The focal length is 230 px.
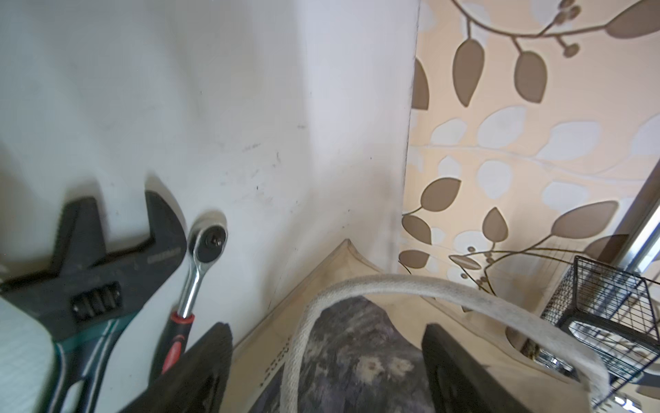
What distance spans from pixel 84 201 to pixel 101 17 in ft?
0.315

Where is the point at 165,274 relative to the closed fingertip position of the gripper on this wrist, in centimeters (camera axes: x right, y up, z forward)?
(-12.1, 0.4, 7.7)

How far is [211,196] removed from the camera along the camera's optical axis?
198 mm

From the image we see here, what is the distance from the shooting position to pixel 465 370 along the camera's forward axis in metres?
0.069

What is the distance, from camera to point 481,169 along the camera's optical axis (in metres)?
0.509

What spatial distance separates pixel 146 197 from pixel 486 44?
0.563 meters

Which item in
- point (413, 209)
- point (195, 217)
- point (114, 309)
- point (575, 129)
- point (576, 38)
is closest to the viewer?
point (114, 309)

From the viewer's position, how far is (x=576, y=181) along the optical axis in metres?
0.421

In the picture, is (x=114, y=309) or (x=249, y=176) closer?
(x=114, y=309)

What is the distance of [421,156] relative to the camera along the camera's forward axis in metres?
0.574

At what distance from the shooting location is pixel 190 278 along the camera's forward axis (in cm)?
19.5

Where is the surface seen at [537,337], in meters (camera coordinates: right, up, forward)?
(0.141, -0.083, 0.155)

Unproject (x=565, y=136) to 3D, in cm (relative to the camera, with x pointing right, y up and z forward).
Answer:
(41.9, 11.6, 40.7)

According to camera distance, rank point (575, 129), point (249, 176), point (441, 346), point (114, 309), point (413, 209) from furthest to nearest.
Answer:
point (413, 209), point (575, 129), point (249, 176), point (114, 309), point (441, 346)

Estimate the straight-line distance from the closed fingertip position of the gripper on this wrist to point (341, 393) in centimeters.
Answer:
11.7

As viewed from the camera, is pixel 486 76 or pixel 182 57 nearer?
pixel 182 57

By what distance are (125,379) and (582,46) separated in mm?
682

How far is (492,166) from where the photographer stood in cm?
49.3

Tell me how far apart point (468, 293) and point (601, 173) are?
448mm

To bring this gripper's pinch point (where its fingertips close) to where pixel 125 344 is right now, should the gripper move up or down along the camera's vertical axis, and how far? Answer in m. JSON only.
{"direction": "down", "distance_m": 0.045}

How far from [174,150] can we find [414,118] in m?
0.521

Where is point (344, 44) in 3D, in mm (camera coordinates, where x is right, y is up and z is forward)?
(19, 190, 289)

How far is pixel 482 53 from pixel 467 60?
0.081ft

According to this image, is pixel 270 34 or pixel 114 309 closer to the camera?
pixel 114 309

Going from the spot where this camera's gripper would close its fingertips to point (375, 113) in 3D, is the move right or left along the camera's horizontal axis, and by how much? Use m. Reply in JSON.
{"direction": "right", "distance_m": 0.080}

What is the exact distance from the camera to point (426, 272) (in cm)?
71.0

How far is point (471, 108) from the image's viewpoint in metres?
0.476
